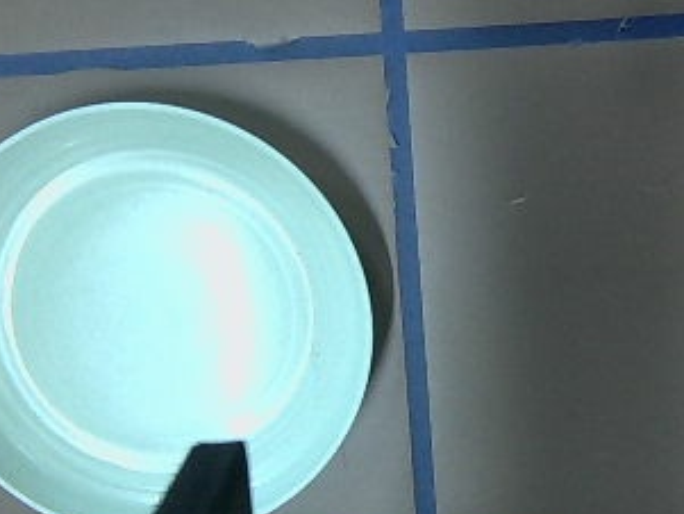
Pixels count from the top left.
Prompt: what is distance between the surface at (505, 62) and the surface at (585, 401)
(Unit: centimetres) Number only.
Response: 16

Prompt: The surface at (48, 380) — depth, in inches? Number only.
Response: 20

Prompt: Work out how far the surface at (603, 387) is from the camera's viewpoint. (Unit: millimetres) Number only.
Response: 486

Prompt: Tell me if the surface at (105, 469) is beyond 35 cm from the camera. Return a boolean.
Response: true

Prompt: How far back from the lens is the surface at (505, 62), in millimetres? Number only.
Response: 456

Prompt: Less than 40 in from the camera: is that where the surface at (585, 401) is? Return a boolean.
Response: true

